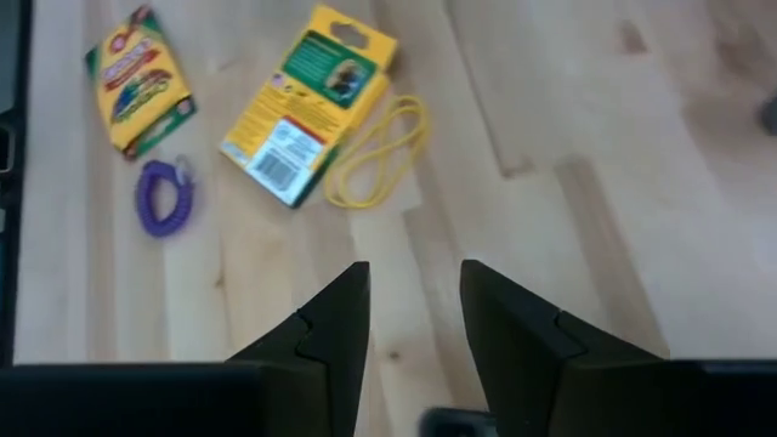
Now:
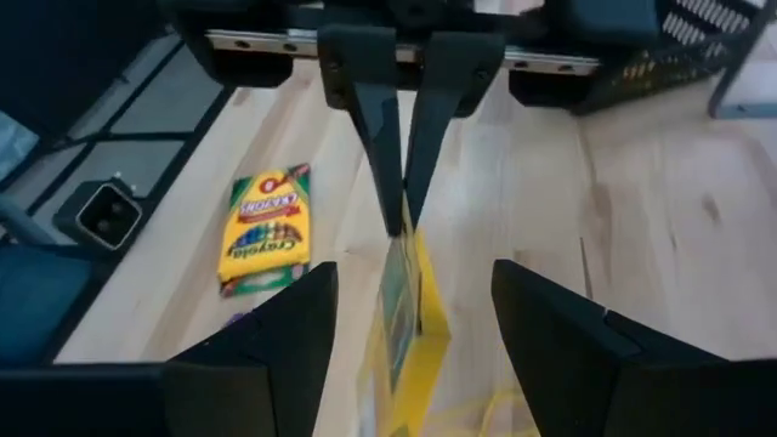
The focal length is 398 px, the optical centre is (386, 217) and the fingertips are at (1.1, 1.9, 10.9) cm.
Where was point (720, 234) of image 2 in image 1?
out of view
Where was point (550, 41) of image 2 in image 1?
out of view
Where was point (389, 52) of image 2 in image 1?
out of view
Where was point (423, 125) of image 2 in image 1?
out of view
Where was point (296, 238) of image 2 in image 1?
[167, 77]
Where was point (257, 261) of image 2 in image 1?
[143, 115]
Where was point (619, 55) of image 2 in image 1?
out of view
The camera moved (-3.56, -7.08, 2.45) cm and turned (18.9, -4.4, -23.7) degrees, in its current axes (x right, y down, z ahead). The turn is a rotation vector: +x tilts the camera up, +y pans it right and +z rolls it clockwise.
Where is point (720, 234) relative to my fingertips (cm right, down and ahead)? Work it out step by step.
In image 1: out of view, so can't triangulate
Depth by eye ≈ 25.1 cm
Right of the camera ≈ 21.4 cm
Down from the camera ≈ 1.1 cm
Offset = (right, down, depth) − fingertips = (21.4, 1.1, 25.1) − (1.1, 1.9, 10.9) = (20.3, -0.8, 14.2) cm
If I closed now, would that point be between the fingertips? no
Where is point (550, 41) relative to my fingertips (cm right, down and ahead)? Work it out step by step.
In image 1: out of view, so can't triangulate
Depth by eye ≈ 16.4 cm
Right of the camera = (x − centre x) × depth / focal length = (550 − 386) × 16.4 / 398 = 6.8 cm
Down from the camera = (y − centre y) × depth / focal length = (41 − 217) × 16.4 / 398 = -7.3 cm
Offset = (right, down, depth) − fingertips = (6.8, -7.3, 16.4) − (1.1, 1.9, 10.9) = (5.7, -9.2, 5.5) cm
If I closed now, would that point be between the fingertips? no
